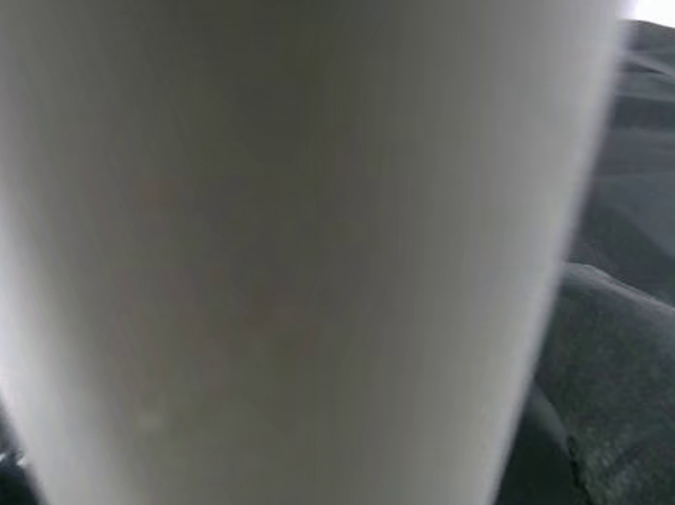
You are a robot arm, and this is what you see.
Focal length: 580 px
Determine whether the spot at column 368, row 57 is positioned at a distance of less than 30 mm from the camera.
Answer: no
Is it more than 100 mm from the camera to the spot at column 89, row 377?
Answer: no
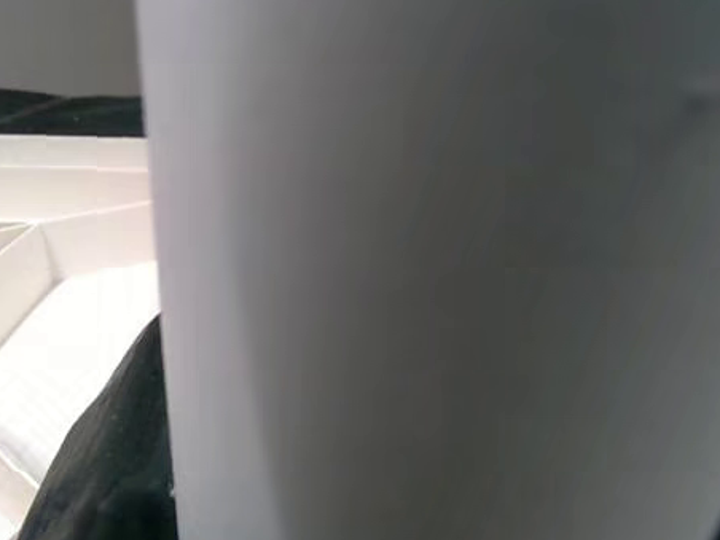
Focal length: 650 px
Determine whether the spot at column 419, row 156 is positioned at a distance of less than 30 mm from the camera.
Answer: no
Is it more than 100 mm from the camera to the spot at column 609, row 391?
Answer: no
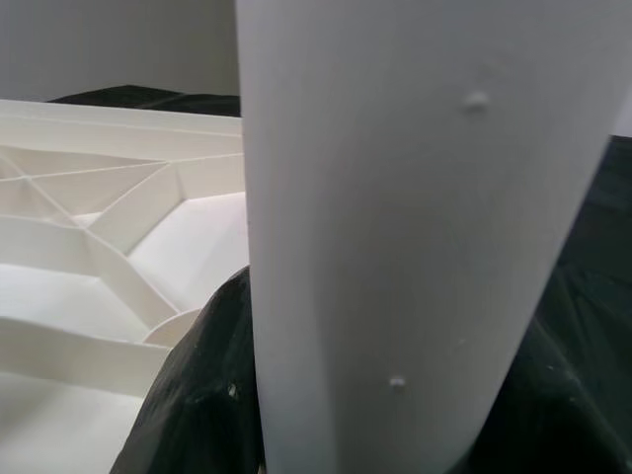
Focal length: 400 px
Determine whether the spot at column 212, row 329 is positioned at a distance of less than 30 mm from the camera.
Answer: no
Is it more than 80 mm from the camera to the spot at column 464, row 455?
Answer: no
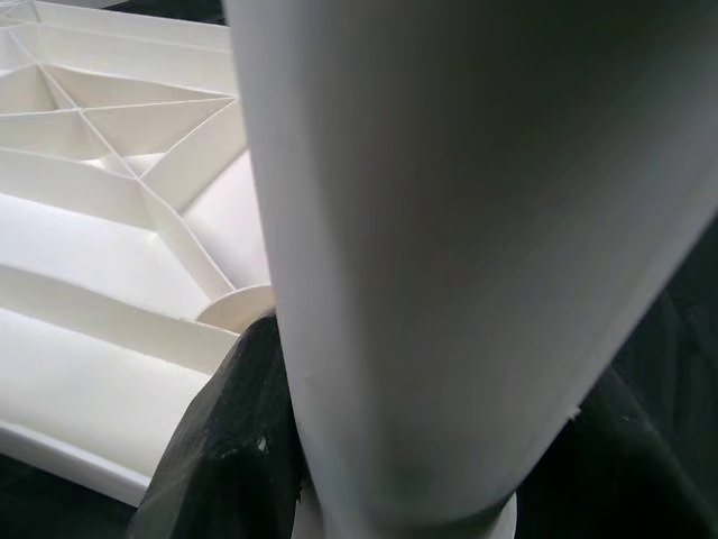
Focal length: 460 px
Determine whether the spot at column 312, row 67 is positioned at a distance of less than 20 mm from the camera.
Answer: no
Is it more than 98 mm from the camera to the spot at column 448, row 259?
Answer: no
